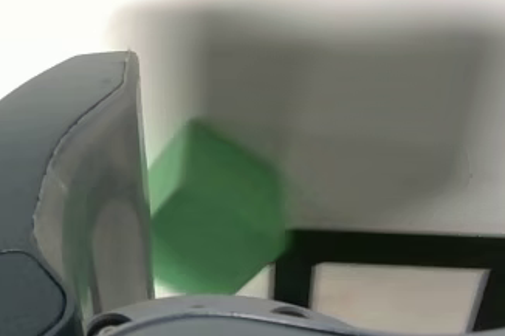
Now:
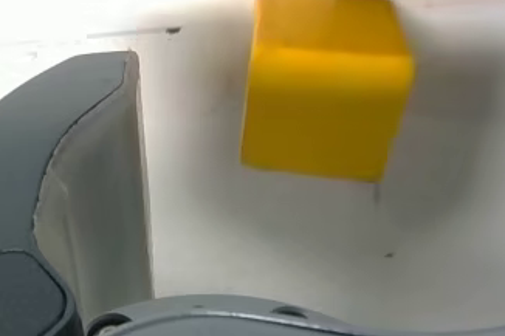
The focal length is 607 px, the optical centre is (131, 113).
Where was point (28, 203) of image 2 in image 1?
on the gripper
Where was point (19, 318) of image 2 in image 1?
on the gripper
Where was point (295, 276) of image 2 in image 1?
out of view
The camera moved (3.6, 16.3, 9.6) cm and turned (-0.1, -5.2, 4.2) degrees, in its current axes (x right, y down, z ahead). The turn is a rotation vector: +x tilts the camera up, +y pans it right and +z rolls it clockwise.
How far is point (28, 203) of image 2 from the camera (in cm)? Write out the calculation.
In image 1: it moves with the camera, so can't triangulate
Depth ≈ 8.2 cm
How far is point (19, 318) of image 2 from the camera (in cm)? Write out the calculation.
In image 1: it moves with the camera, so can't triangulate
Depth ≈ 6.7 cm
